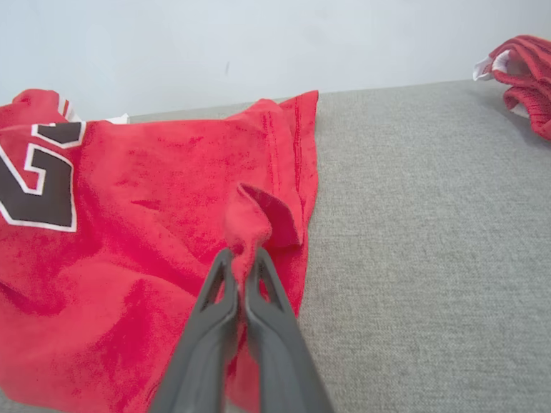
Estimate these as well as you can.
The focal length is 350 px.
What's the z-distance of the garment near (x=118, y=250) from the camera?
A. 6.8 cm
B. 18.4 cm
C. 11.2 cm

B

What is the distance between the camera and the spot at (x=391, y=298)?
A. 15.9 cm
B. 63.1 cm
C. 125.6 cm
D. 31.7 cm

A

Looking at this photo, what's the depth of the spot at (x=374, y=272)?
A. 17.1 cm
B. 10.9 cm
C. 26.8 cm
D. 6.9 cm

A

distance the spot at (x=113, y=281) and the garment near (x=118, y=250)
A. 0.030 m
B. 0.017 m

A

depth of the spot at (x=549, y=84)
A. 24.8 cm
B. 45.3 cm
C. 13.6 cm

A

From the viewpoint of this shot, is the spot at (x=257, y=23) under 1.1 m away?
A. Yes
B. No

A

